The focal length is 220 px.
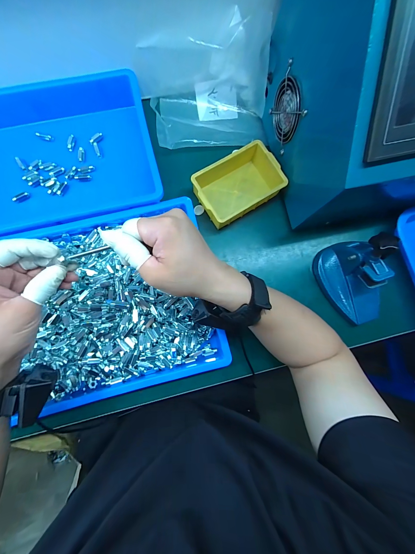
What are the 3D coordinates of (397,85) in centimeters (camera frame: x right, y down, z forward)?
(18.8, -19.0, 21.8)

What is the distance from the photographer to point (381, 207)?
1.363ft

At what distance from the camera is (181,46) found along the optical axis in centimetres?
37.2

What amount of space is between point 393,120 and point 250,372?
386 millimetres

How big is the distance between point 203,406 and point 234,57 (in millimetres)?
641

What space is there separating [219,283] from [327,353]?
0.604ft

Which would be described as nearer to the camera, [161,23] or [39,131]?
[161,23]

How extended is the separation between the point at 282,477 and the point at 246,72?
600mm

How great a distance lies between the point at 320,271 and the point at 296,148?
222 mm

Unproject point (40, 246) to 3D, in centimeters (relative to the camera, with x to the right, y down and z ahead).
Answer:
(-16.5, -3.0, 21.7)

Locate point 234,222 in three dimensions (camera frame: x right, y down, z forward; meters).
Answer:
(0.053, -0.105, 0.427)

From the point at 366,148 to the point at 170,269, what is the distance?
254 millimetres

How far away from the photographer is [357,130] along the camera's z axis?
238 millimetres

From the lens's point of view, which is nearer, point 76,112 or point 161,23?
point 161,23

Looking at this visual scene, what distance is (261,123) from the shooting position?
0.453m

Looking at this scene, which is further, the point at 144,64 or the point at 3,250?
the point at 144,64

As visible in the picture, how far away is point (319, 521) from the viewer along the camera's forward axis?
0.176 meters

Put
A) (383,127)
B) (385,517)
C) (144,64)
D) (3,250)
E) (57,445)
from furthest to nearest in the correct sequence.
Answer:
1. (57,445)
2. (144,64)
3. (383,127)
4. (3,250)
5. (385,517)

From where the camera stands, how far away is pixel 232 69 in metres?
0.404

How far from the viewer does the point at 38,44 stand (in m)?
0.411

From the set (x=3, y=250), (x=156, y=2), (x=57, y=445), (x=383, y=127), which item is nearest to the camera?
(x=3, y=250)

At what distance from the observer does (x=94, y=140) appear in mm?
418

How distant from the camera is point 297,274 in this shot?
423 mm
